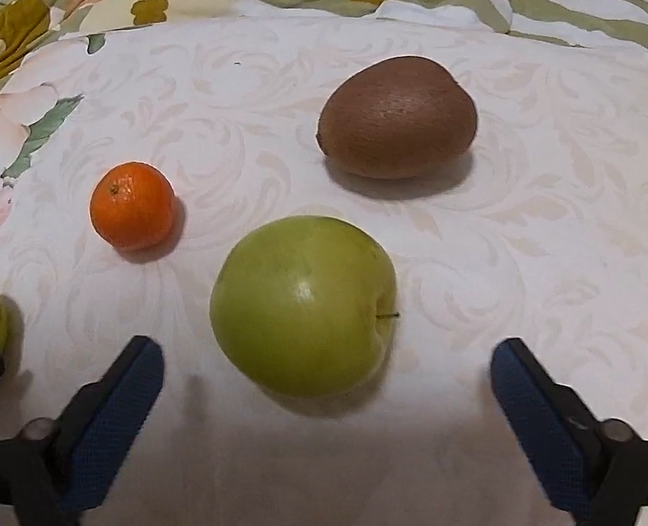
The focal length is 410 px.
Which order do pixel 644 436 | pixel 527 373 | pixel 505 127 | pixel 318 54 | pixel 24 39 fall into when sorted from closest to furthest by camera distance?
pixel 527 373, pixel 644 436, pixel 505 127, pixel 318 54, pixel 24 39

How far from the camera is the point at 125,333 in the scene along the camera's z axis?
148 mm

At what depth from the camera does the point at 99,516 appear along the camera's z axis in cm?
11.7

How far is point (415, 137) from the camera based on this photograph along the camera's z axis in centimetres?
14.1

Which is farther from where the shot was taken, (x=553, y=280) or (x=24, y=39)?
(x=24, y=39)

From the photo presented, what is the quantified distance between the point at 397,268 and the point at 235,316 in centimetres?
6.9

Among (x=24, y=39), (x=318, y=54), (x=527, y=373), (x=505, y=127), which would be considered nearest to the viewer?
(x=527, y=373)

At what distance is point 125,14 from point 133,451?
2.132 ft

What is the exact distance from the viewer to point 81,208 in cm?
17.5

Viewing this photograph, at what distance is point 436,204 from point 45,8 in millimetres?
887

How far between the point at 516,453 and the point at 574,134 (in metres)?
0.152

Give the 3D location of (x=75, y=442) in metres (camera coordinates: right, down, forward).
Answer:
(-0.048, 0.036, 0.065)

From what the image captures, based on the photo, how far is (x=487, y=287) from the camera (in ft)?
0.476

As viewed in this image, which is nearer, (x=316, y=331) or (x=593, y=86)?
(x=316, y=331)

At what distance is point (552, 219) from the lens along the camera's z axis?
0.154m

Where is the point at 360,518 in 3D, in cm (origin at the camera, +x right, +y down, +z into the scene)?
(1.2, 8.4, 11.6)

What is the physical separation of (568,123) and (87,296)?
0.795 ft

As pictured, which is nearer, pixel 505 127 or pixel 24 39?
pixel 505 127

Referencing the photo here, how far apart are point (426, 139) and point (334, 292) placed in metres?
0.074

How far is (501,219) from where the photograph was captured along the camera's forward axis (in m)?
0.156

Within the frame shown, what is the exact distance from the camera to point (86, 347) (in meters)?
0.146

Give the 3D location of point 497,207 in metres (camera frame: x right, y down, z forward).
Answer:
(0.071, -0.022, 0.158)

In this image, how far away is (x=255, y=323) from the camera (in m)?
0.103
